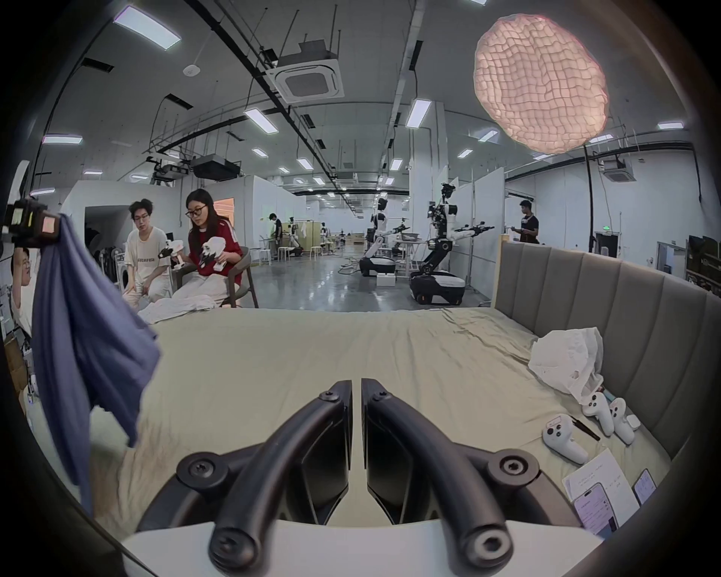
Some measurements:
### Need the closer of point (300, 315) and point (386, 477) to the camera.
point (386, 477)

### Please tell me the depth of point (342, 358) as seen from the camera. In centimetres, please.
60.4

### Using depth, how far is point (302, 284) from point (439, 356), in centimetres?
337.7

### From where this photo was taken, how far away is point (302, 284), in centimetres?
371.1

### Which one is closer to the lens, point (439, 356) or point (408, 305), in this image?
point (439, 356)

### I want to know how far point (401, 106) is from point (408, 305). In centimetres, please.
580.4

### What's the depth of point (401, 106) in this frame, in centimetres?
457.1

